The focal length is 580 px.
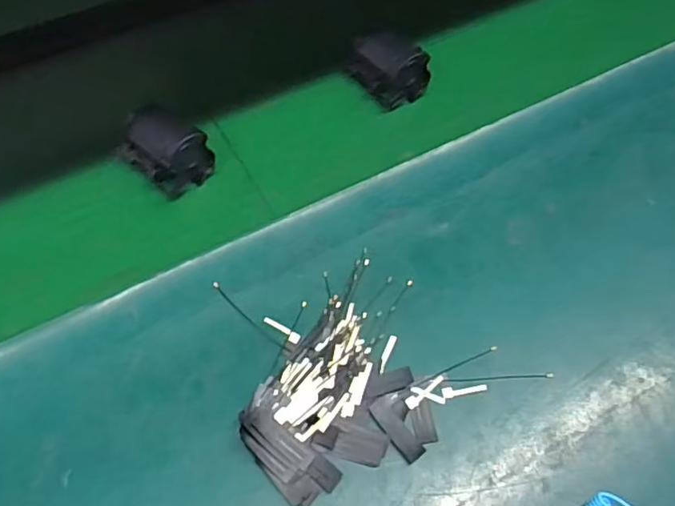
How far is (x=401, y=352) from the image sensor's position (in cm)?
38.3

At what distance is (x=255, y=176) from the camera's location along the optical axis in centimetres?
47.1

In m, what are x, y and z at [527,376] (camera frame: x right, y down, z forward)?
(0.123, 0.080, 0.376)

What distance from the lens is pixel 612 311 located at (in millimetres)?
407

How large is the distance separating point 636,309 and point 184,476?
12.72 inches

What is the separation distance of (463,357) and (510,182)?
156 mm

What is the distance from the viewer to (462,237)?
0.436 meters

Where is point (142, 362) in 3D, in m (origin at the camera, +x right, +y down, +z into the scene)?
(-0.128, 0.072, 0.381)

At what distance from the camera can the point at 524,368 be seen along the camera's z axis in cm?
38.0

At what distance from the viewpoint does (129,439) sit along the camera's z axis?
0.356m

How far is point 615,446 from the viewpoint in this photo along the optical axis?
1.158ft

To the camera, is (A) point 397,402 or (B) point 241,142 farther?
(B) point 241,142

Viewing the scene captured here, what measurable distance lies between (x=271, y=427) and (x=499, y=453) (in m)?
0.139

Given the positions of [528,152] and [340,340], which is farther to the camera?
[528,152]

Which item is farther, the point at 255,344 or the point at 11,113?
the point at 11,113

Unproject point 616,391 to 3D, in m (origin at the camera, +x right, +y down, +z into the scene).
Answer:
(0.180, 0.090, 0.373)

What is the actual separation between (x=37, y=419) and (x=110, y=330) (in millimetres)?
69

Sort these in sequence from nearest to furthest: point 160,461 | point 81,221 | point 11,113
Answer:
1. point 160,461
2. point 81,221
3. point 11,113

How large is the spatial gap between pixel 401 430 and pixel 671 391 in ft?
0.581

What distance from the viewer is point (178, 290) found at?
40.4cm

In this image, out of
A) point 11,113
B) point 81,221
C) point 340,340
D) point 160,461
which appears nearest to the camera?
point 160,461

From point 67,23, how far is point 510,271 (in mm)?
477

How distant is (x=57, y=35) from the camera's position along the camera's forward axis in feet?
1.850
